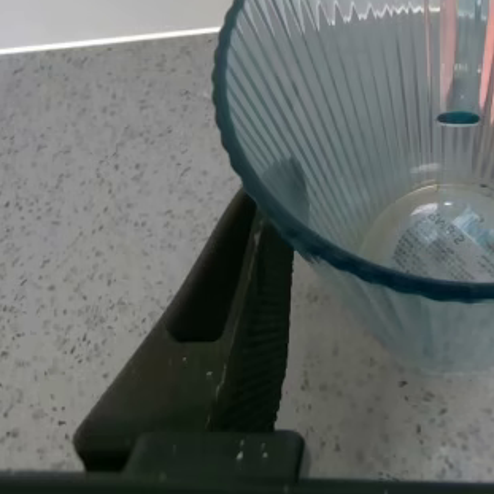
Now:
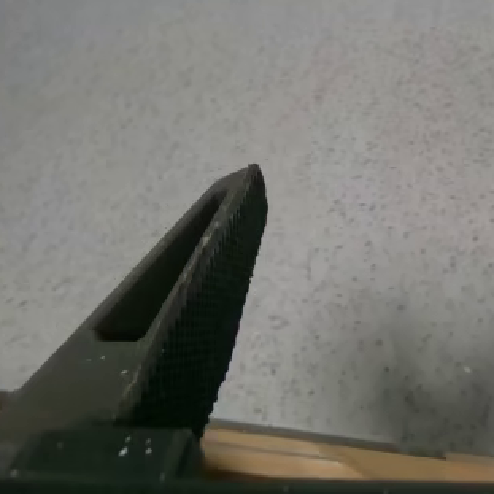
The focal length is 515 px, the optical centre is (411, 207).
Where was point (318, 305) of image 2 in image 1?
out of view
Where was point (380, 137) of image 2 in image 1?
out of view
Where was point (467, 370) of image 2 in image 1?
out of view
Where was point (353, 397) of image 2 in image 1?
out of view
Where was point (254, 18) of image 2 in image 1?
out of view
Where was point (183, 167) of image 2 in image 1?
out of view
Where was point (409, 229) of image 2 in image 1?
out of view
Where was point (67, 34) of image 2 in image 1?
out of view
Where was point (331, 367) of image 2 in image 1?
out of view
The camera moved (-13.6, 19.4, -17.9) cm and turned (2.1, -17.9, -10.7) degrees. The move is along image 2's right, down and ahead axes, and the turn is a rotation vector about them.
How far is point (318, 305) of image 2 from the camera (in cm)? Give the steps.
Same point in image 1: out of view, so can't triangulate
Depth by eye ~ 35.6 cm
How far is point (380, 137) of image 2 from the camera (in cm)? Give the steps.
Same point in image 1: out of view, so can't triangulate
Depth by eye ~ 44.1 cm
